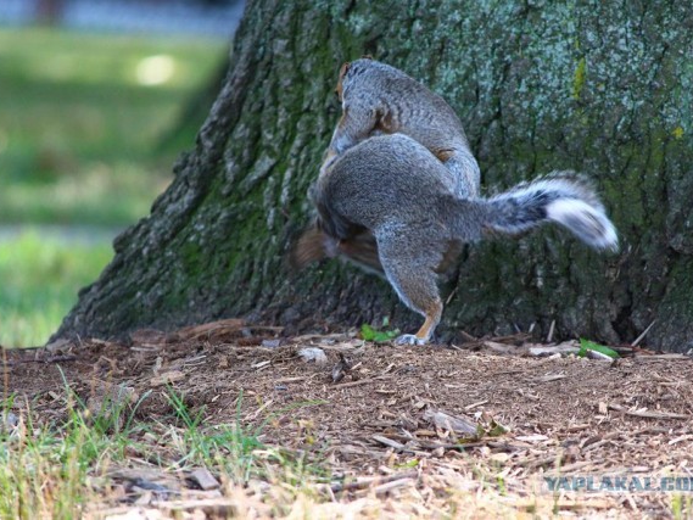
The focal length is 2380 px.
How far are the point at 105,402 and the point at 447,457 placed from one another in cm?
115

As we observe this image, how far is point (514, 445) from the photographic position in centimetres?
725

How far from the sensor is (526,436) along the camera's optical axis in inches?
290

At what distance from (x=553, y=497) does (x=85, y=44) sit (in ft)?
140

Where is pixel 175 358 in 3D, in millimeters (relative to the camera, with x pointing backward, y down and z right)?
(-8939, 370, -639)

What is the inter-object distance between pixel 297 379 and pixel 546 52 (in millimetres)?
2034

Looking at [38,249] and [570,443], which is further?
[38,249]

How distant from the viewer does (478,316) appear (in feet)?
31.7

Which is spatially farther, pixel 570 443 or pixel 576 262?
pixel 576 262

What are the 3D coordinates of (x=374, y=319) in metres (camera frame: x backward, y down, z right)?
(-10.00, 0.25, 0.12)

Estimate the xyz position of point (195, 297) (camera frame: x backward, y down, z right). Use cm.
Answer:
(-1040, 16, -66)

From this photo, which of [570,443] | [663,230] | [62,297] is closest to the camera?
[570,443]

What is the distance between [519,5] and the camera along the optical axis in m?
9.55

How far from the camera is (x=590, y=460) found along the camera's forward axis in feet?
23.1

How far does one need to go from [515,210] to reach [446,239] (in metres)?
0.49

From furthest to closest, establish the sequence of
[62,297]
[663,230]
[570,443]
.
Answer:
[62,297] → [663,230] → [570,443]

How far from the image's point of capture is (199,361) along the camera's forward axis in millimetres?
8775

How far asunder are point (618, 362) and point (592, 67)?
1545 millimetres

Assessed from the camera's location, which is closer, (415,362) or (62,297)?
(415,362)

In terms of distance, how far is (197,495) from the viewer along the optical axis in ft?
21.3

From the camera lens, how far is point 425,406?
302 inches

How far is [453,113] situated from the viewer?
9.64 meters

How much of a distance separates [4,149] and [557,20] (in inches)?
707
